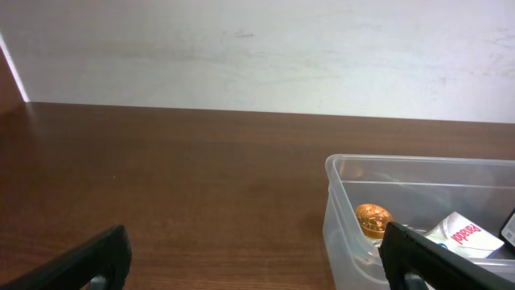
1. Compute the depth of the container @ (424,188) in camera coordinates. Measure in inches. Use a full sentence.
From the lens, the container is about 11.3 inches away.
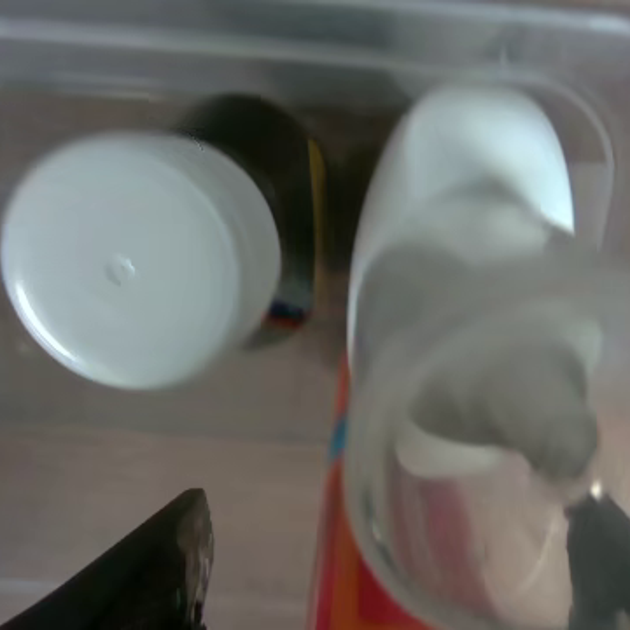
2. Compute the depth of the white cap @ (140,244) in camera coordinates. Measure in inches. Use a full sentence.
From the lens, the white cap @ (140,244) is about 2.5 inches away.
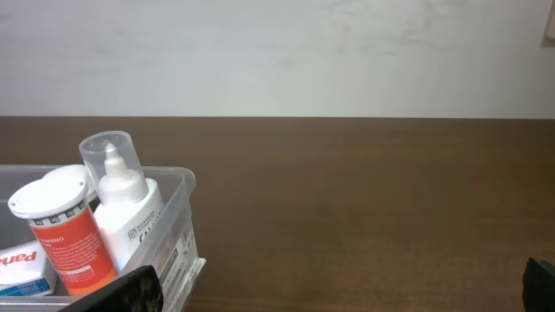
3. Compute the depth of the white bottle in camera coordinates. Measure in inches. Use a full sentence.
From the lens, the white bottle is about 9.3 inches away.
